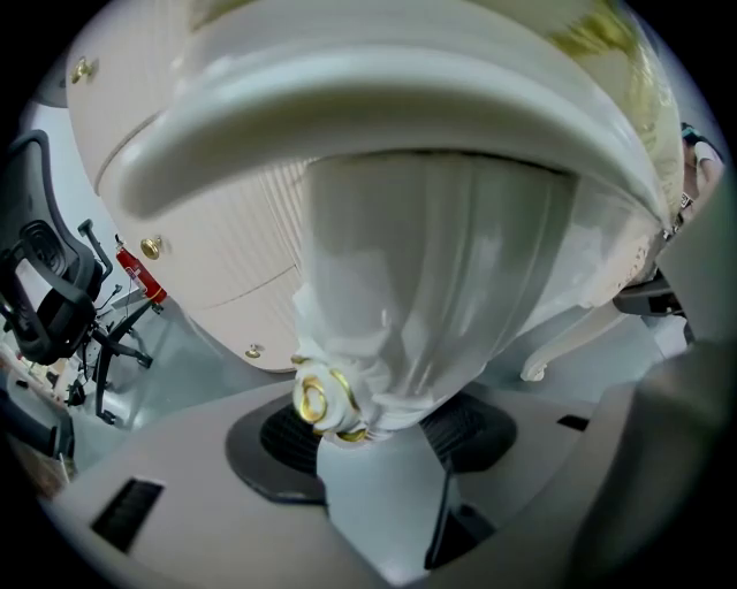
Question: checking depth order, the spot at pixel (x=372, y=449) or the spot at pixel (x=526, y=335) nearer the camera?
Answer: The spot at pixel (x=372, y=449), it seems.

Question: Estimate the real-world distance between the spot at pixel (x=372, y=449) and the spot at pixel (x=526, y=335). (in cm)
Answer: Approximately 43.4 cm.

